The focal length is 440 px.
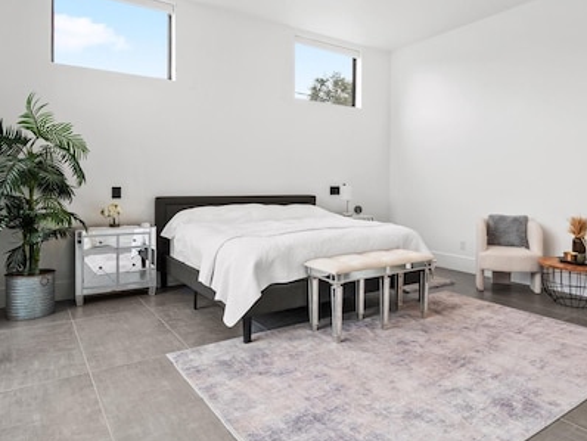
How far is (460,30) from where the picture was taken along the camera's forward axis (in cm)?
555

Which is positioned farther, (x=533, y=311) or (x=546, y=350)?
(x=533, y=311)

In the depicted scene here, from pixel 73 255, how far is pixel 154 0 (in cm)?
291

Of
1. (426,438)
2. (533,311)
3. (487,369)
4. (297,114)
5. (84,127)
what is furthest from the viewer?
(297,114)

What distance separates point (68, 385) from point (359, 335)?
189cm

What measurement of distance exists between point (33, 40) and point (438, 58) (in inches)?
192

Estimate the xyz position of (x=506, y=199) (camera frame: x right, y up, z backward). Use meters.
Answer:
(2.64, 0.26, -5.13)

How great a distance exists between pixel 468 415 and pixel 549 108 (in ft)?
12.6

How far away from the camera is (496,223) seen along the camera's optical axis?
501 cm

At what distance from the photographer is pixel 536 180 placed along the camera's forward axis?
4.79 meters

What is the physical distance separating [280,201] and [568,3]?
4089 mm

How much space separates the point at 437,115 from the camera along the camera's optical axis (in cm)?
600

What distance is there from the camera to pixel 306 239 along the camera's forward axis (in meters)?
3.58

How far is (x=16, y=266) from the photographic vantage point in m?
4.24

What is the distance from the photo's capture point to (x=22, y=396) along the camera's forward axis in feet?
8.73

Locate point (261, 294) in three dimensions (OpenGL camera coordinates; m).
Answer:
(-0.21, -0.53, -3.33)

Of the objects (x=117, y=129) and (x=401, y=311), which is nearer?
(x=401, y=311)

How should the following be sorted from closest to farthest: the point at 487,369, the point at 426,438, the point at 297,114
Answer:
1. the point at 426,438
2. the point at 487,369
3. the point at 297,114

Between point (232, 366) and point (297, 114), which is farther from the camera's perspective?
point (297, 114)

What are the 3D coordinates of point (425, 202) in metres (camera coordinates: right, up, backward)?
(1.97, 0.28, -6.28)

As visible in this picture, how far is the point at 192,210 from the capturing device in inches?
193

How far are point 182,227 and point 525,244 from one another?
3784 mm

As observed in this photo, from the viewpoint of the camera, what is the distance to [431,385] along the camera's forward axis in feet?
8.38
